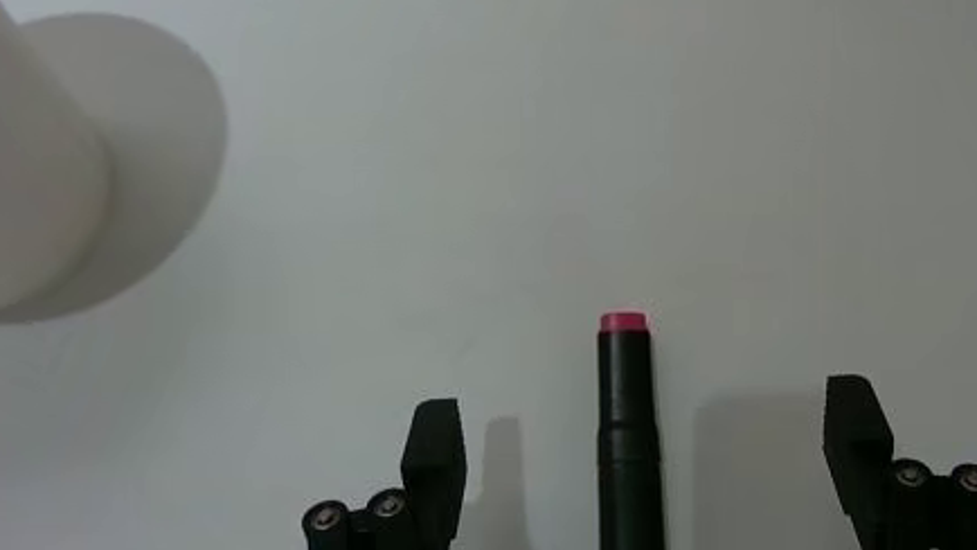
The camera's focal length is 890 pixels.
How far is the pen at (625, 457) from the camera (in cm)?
22.6
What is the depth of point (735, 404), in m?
0.24
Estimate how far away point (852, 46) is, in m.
0.29
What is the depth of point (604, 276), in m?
0.26
